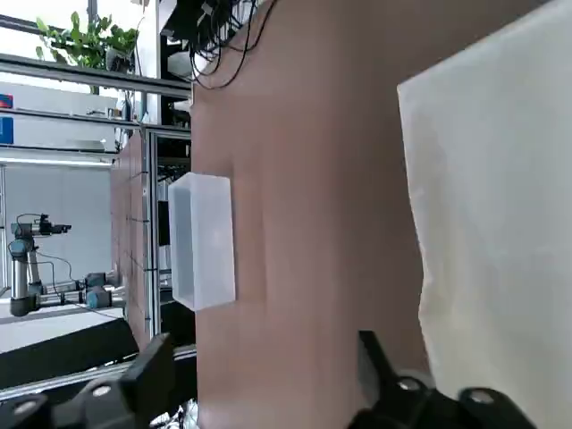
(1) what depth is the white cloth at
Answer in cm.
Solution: 30.5
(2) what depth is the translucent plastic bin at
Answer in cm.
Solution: 78.8
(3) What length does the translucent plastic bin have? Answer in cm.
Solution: 30.4
